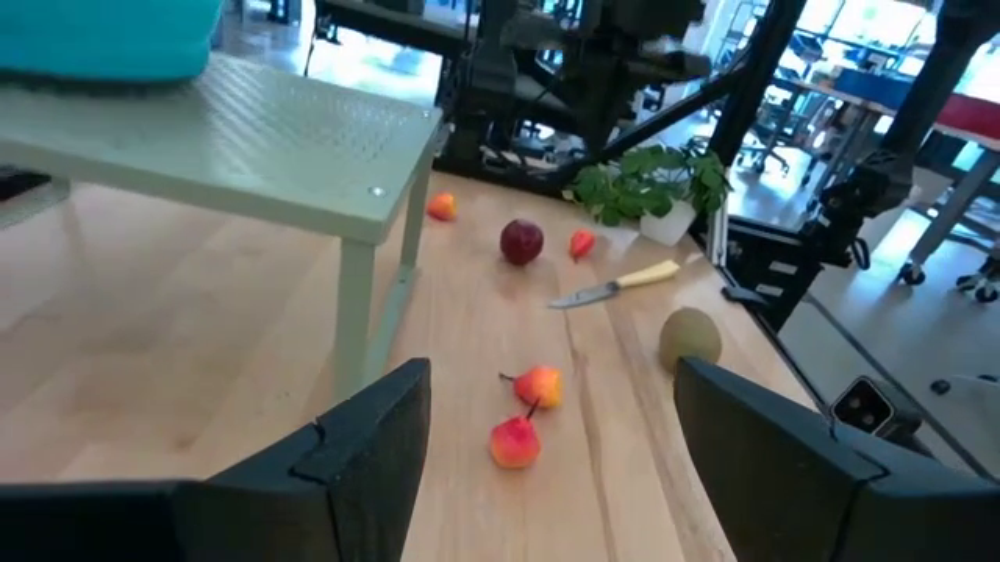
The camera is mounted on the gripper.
- In a 1x2 grid whose cells are indexed by decreasing x, which cell contains the kiwi, column 0 or column 1?
= column 0
- Should a hand pushing the kiwi toward the gripper rest on its left side, camera's view?
= no
